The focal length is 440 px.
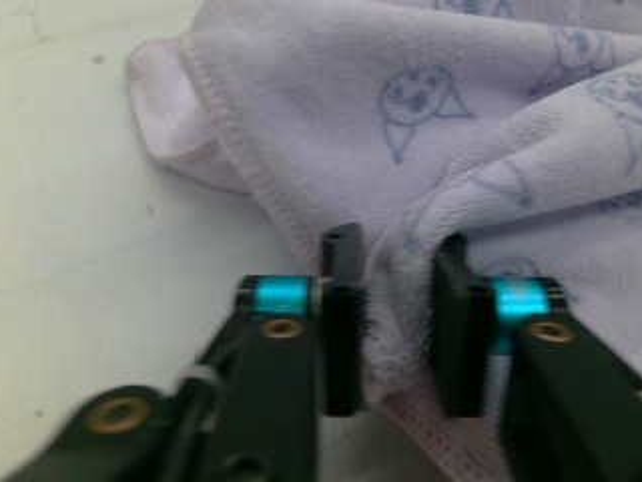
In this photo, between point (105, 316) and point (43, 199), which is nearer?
point (105, 316)

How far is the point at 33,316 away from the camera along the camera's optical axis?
0.127 meters

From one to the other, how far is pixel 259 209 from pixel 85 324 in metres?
0.061

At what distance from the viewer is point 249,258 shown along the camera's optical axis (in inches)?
5.34

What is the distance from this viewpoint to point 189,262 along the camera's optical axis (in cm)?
13.6

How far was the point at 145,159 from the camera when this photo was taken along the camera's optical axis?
0.164 meters

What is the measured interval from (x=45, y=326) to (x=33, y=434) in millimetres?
29

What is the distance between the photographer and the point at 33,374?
117 millimetres

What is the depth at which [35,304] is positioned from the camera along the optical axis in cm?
12.9

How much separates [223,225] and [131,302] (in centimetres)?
3.6

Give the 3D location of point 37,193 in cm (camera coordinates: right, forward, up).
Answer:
(-9.8, 15.5, 1.6)

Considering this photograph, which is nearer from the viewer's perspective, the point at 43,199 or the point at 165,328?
the point at 165,328

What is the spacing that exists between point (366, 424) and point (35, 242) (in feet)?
0.385

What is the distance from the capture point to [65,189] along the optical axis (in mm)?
156

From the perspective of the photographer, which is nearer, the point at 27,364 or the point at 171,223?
the point at 27,364

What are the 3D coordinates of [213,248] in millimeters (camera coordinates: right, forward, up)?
(-33, 139, -2)

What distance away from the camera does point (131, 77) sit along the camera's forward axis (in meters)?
0.188
